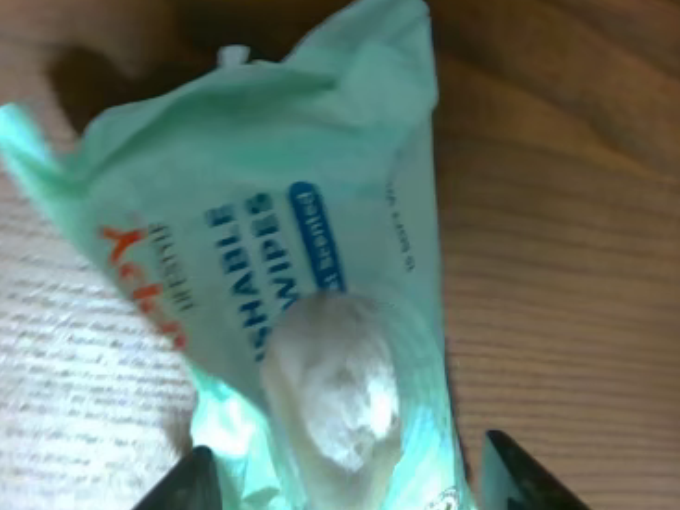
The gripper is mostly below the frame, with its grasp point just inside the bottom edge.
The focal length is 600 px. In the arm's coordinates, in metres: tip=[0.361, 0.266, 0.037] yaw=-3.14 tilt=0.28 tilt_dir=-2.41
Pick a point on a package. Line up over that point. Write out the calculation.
Package: at (239, 193)
Spot straight below the gripper: (334, 494)
Error right in the picture ≈ -0.013 m
Error up in the picture ≈ 0.047 m
Picture right, in the arm's axes = (cos(yaw), sin(yaw)) = (cos(-3.14), sin(-3.14)) = (-1.000, -0.002)
Picture up, in the arm's axes = (-sin(yaw), cos(yaw)) = (0.002, -1.000)
Move = error right × picture right + error up × picture up = -0.013 × (-1.000, -0.002) + 0.047 × (0.002, -1.000) = (0.013, -0.047) m
Target = tip + move = (0.361, 0.266) + (0.013, -0.047) = (0.374, 0.219) m
Distance to move = √(0.013² + (-0.047)²) = 0.049 m
Lined up before moving (within 0.02 m)? 0.049 ≥ 0.02, so no
